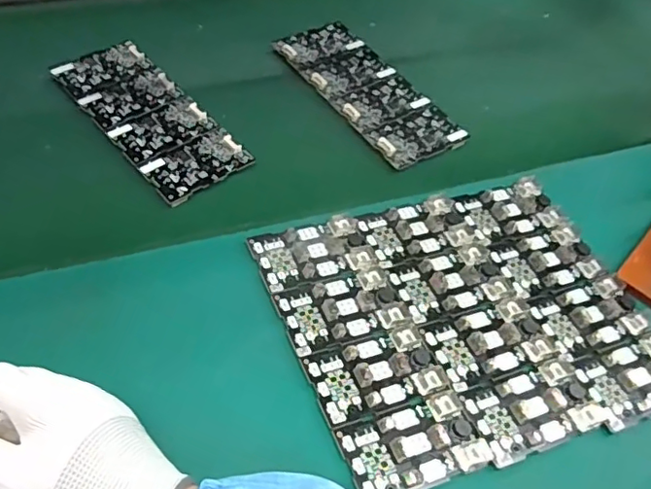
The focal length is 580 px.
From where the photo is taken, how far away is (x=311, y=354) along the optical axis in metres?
0.43

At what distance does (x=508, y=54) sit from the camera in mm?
751

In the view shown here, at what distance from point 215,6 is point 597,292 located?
53.0cm

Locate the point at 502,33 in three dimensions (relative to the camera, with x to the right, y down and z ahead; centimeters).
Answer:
(21.3, -26.1, 78.1)

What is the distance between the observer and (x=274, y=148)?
0.57m

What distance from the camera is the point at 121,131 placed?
0.55m

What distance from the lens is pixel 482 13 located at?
0.81 m

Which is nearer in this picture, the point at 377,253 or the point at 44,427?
the point at 44,427

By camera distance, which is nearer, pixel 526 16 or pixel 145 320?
pixel 145 320

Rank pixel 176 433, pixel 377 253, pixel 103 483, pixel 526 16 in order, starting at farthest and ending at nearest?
pixel 526 16 → pixel 377 253 → pixel 176 433 → pixel 103 483

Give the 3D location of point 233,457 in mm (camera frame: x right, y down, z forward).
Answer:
(-64, 146, 382)

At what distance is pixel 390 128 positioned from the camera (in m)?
0.61

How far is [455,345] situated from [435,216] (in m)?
0.13

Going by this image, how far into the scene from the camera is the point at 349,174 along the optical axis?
1.886ft

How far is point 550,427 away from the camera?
0.44 m

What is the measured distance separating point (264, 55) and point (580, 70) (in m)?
0.37

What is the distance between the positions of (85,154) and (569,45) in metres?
0.60

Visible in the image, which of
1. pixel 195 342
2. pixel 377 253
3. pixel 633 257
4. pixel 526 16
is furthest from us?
pixel 526 16

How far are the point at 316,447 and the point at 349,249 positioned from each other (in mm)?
173

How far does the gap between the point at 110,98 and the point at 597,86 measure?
0.55 metres

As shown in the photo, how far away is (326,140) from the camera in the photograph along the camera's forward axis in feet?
1.93

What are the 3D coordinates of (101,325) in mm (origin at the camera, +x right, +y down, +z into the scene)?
(-171, 62, 415)

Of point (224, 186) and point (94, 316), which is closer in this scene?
point (94, 316)
